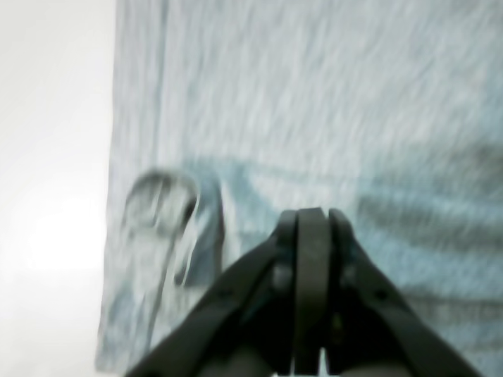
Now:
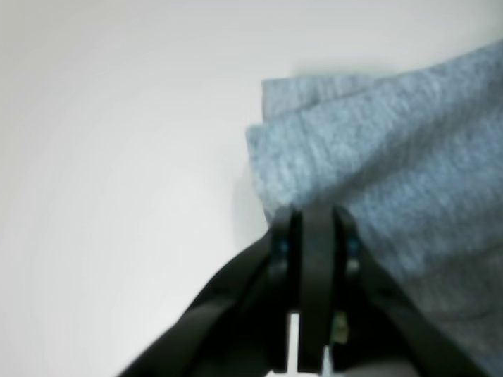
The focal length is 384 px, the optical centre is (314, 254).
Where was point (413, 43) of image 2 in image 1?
out of view
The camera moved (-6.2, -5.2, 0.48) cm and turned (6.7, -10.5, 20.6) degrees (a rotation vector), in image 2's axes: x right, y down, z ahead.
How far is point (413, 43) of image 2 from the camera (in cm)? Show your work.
Same point in image 1: out of view, so can't triangulate
Depth ≈ 17.7 cm
